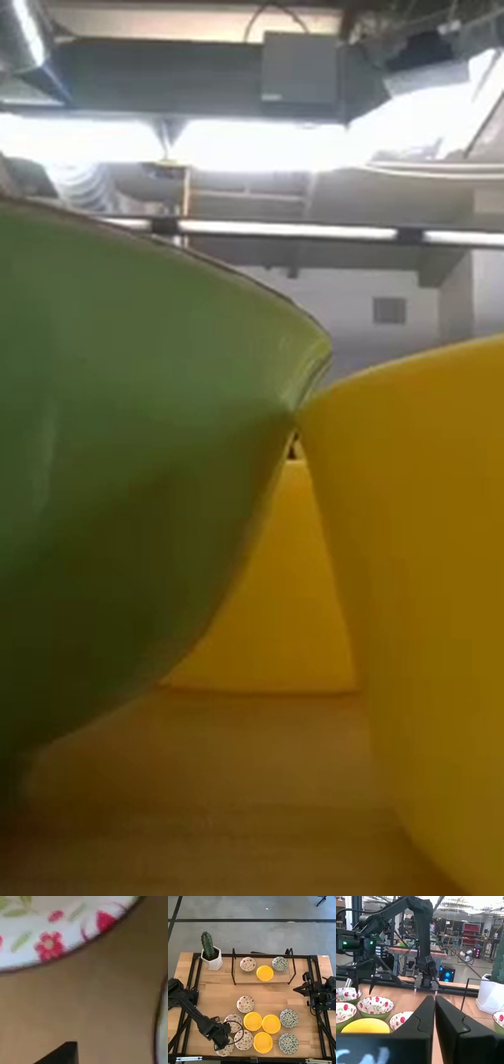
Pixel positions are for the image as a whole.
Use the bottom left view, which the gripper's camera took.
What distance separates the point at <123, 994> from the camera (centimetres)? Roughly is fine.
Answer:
13 cm or so.
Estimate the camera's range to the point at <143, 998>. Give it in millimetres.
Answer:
The point at <143, 998> sits about 129 mm away.
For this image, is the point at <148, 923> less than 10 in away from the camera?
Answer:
Yep.
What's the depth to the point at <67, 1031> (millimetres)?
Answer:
Roughly 130 mm from the viewpoint.
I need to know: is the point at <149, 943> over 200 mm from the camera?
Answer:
Nope.
